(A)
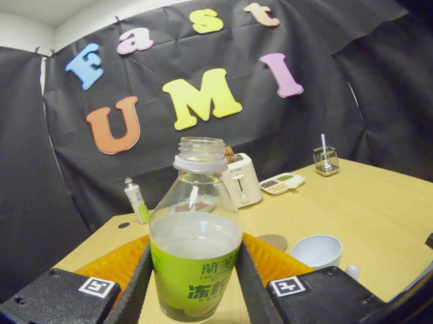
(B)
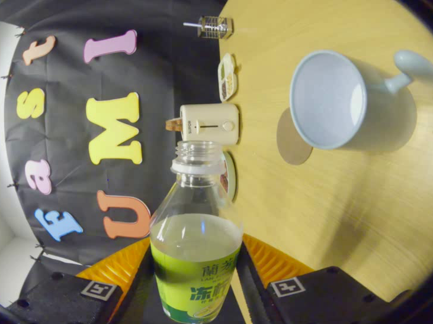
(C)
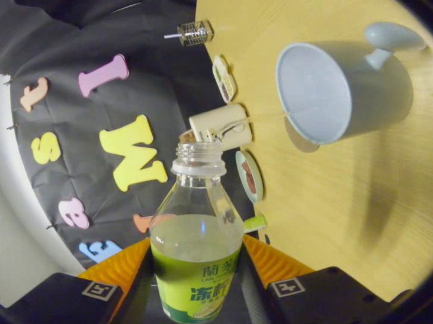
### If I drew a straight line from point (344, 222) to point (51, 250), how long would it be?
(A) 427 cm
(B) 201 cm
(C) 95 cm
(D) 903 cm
(B) 201 cm

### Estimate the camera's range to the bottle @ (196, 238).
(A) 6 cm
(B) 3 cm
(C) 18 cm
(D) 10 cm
(D) 10 cm

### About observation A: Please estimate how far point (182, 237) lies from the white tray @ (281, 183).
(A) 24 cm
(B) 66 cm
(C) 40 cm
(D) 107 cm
(B) 66 cm

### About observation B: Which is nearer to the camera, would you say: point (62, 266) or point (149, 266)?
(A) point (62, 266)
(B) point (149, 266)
(B) point (149, 266)

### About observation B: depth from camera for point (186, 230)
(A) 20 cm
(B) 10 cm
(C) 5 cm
(B) 10 cm

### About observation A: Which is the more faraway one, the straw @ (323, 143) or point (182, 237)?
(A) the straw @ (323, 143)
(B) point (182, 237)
(A) the straw @ (323, 143)

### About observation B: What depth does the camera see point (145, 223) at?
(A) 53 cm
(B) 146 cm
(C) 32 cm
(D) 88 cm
(D) 88 cm

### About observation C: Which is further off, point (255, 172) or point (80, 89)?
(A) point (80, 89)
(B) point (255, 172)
(A) point (80, 89)

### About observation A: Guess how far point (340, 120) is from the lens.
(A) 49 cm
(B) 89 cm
(B) 89 cm

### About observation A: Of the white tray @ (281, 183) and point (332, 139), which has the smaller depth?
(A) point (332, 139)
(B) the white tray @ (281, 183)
(B) the white tray @ (281, 183)

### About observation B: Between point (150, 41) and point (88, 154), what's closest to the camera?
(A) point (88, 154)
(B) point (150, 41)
(B) point (150, 41)

